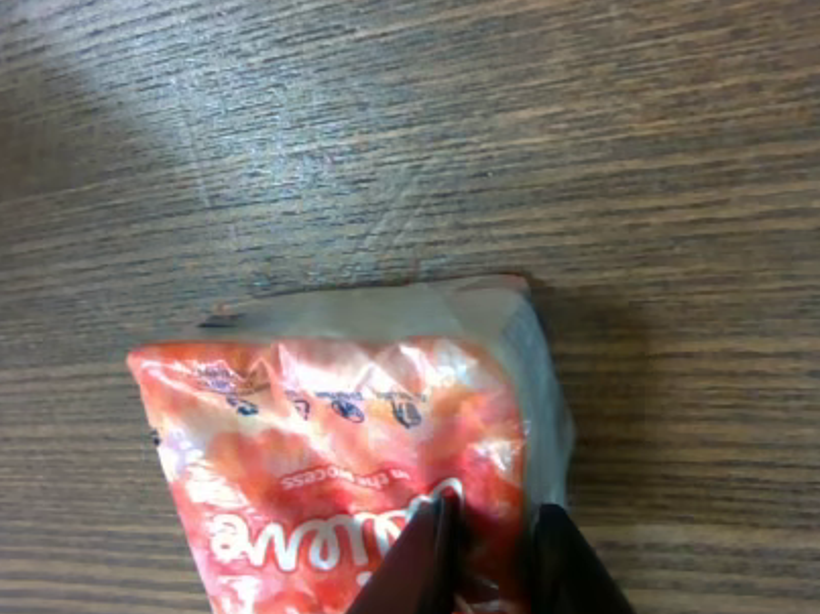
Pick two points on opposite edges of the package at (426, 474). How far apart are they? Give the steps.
Real size ≈ 6.0 cm
Edges: (173, 497), (566, 462)
Size in the image = √((566 - 173)² + (497 - 462)²) = 395 px
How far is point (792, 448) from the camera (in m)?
0.09
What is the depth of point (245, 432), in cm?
9.5
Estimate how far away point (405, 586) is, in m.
0.07
